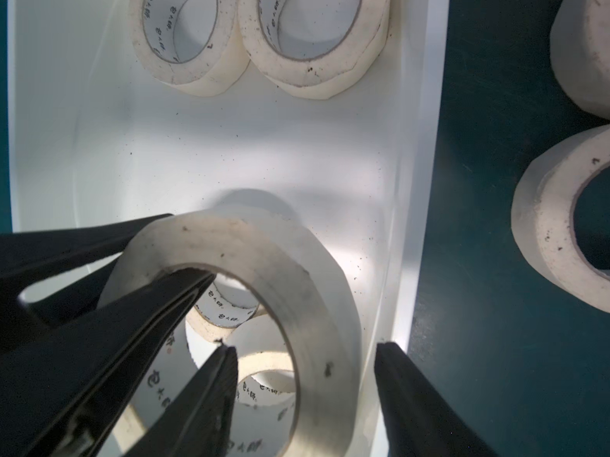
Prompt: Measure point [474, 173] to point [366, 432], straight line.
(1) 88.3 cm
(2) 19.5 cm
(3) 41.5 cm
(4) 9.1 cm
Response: (2)

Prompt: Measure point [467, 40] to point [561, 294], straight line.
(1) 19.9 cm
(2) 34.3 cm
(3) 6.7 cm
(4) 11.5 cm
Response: (1)

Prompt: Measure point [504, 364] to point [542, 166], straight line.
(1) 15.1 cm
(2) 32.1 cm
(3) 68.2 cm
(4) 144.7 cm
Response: (1)

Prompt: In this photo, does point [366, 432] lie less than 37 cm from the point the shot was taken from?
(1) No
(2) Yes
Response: (2)

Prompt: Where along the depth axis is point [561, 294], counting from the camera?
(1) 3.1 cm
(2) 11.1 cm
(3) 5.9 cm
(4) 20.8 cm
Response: (4)

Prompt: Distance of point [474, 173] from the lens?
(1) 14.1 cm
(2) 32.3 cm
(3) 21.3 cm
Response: (3)

